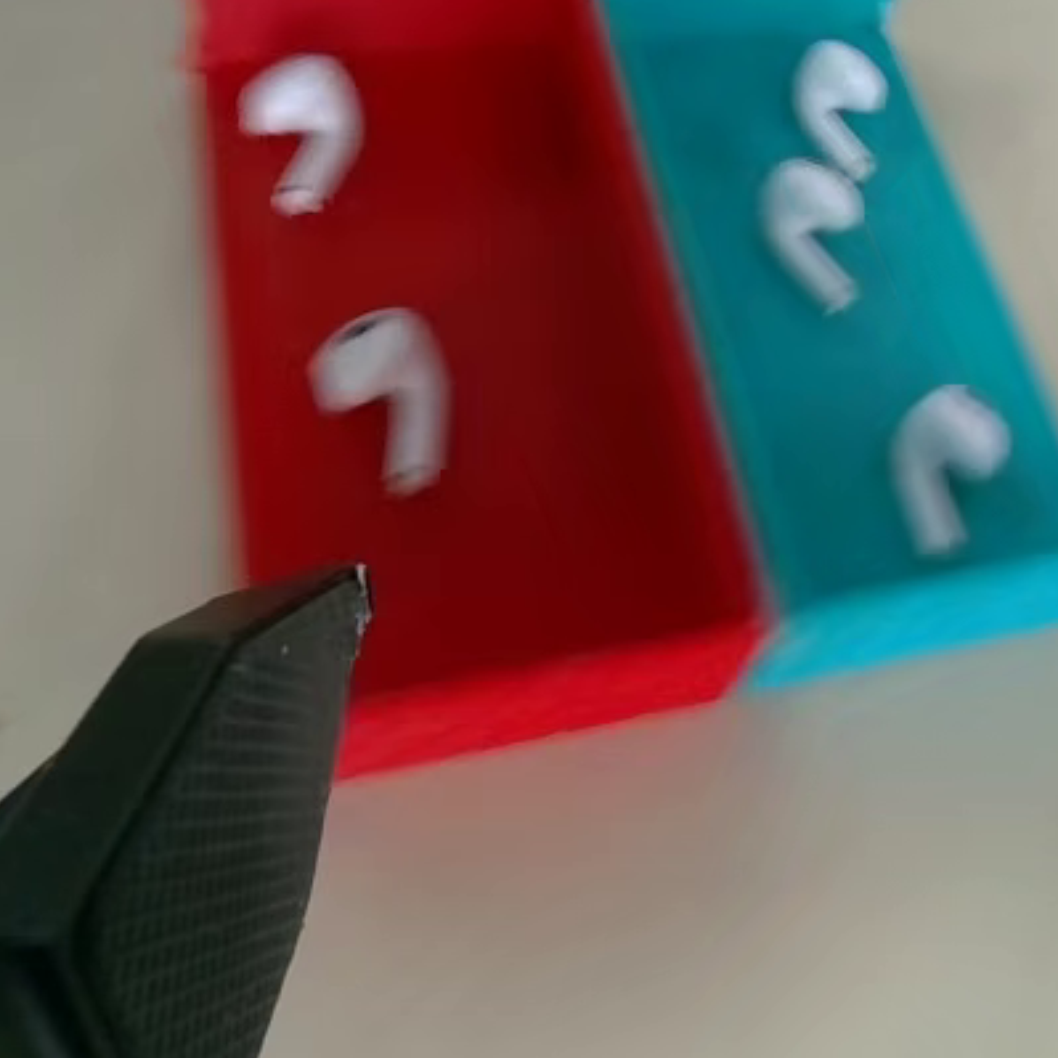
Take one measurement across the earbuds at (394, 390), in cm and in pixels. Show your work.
True size ≈ 3.4 cm
Edge pixels: (339, 329), (445, 447)
Size in pixels = √((445 − 339)² + (447 − 329)²) = 159 px
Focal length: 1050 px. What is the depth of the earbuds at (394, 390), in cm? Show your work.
Depth = focal length × true size / size in pixels = 1050 × 3.4 / 159 = 22.5 cm
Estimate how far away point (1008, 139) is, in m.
0.280
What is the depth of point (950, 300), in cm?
25.0
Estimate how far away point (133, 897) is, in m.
0.058
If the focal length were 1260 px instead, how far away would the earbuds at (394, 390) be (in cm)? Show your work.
Depth = focal length × true size / size in pixels = 1260 × 3.4 / 159 = 26.9 cm
